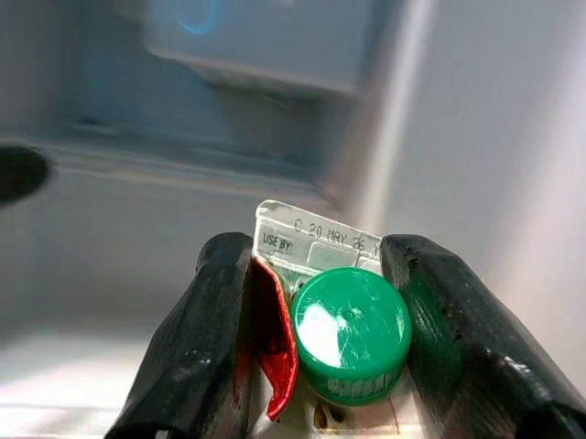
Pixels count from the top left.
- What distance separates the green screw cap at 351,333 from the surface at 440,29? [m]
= 0.207
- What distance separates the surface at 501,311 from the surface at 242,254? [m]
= 0.050
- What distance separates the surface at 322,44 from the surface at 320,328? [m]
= 0.261
